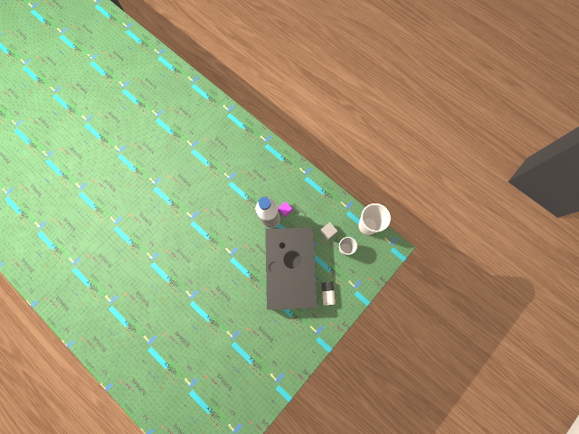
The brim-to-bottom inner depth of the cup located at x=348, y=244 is 62 mm.
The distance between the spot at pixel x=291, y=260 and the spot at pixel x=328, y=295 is 136 mm.
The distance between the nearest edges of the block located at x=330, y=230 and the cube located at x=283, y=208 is 103 mm.
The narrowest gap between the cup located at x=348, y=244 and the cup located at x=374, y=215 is 39 mm.
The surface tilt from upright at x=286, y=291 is 90 deg.
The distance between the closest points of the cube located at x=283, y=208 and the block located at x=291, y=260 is 45 mm.
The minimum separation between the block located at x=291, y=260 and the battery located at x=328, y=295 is 17 mm.
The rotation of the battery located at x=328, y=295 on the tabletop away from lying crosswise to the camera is 86 deg.
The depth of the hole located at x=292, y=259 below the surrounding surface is 32 mm.
